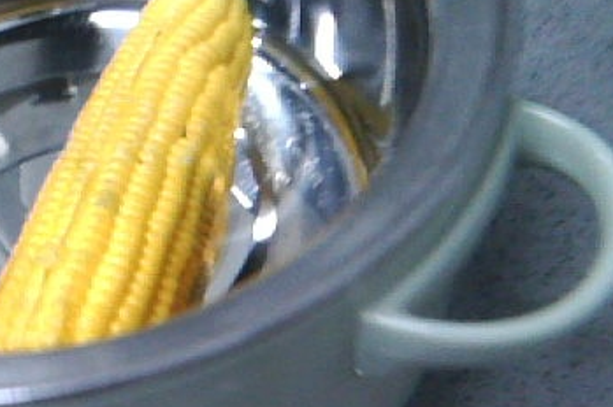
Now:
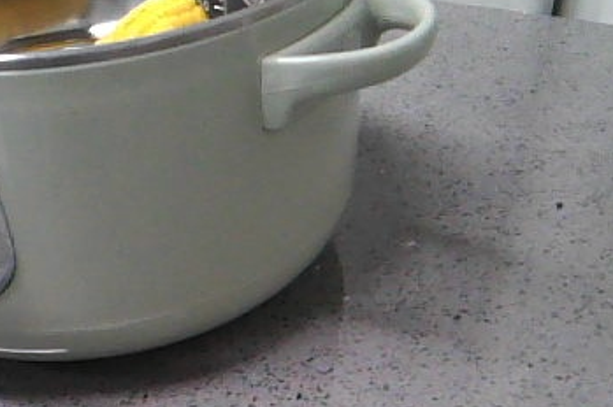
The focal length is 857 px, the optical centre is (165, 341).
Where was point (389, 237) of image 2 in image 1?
hidden
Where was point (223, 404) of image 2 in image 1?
out of view
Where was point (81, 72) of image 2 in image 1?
[84, 405]
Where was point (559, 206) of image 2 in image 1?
out of view
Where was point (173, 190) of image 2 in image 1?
out of view
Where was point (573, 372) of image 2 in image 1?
out of view
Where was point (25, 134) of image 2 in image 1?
out of view
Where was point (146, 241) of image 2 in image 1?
out of view
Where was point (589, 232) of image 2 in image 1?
out of view
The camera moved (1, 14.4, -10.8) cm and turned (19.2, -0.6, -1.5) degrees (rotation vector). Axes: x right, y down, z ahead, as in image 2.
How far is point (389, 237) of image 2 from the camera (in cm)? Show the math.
Match in image 1: hidden, so can't triangulate
Depth by eye ≈ 40.1 cm
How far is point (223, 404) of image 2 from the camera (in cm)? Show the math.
Match in image 1: out of view, so can't triangulate
Depth by eye ≈ 32.8 cm
